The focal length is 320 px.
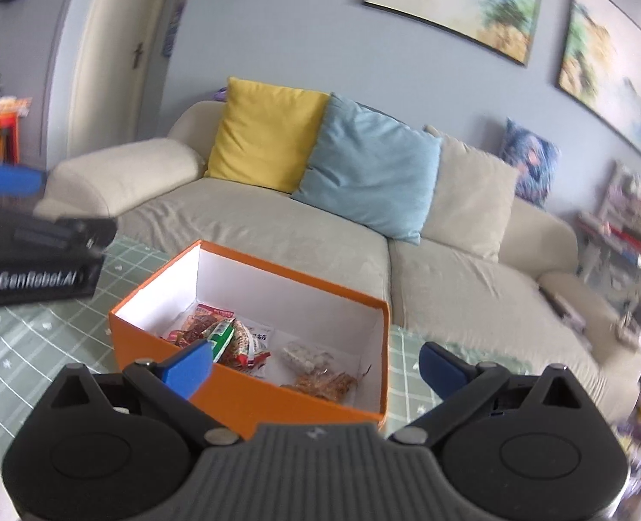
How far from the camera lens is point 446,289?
0.776 meters

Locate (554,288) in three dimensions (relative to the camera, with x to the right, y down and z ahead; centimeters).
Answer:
(94.2, 10.7, 104.3)

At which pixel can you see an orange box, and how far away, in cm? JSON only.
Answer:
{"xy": [279, 401], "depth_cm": 26.7}

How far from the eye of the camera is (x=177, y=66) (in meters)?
1.293

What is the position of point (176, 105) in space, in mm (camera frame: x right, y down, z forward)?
(-720, -784, 1372)

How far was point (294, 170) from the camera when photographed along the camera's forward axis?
1.089 m

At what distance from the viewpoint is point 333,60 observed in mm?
1206

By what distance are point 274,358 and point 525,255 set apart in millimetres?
1191

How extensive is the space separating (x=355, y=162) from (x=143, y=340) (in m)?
0.877

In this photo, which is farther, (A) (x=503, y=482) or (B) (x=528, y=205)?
(B) (x=528, y=205)

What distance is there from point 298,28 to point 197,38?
515 mm

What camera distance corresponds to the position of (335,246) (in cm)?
81.8

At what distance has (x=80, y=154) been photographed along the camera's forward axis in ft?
6.234

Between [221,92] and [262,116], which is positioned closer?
[262,116]

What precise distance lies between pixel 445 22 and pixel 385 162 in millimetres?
783

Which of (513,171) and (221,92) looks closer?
(513,171)

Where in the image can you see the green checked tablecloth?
[29,356]

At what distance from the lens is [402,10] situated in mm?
1036

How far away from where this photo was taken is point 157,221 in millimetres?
699
